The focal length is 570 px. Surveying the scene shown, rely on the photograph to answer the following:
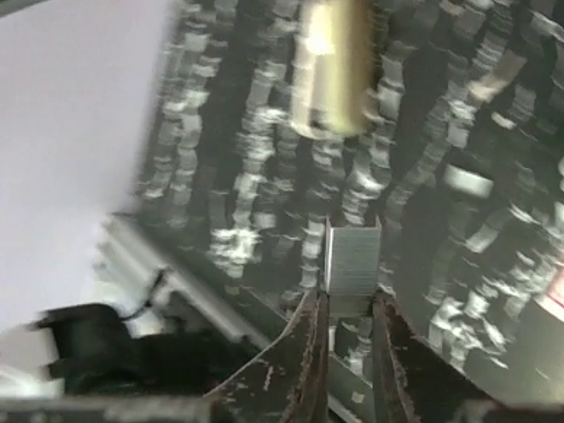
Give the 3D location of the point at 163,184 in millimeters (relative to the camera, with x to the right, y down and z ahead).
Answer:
(-133, -30, 673)

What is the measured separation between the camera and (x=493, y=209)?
32.7 cm

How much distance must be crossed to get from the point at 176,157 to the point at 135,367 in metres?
0.269

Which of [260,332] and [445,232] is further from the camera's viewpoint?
[260,332]

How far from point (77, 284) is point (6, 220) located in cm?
12.5

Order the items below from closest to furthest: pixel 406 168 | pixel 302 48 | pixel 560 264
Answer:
pixel 560 264 → pixel 406 168 → pixel 302 48

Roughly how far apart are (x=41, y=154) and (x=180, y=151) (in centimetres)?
17.8

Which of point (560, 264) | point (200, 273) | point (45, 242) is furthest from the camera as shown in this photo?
point (45, 242)

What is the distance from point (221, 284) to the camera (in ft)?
1.829

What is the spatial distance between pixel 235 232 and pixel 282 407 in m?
0.472

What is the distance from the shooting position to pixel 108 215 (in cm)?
77.7

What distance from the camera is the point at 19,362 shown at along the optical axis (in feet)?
1.401

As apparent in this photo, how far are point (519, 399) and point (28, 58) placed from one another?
609 millimetres

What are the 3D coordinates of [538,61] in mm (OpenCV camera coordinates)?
(148, -87, 313)

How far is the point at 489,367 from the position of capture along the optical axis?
1.042 feet

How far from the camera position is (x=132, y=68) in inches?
28.45

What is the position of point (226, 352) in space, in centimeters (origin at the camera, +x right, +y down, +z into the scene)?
(-4.9, 13.0, 52.6)

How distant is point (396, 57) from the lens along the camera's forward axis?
405mm

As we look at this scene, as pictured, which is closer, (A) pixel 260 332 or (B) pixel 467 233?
(B) pixel 467 233

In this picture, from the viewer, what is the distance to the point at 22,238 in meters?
0.731

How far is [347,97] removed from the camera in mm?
403

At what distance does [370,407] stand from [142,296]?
0.358 metres

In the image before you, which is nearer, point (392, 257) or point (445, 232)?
point (445, 232)
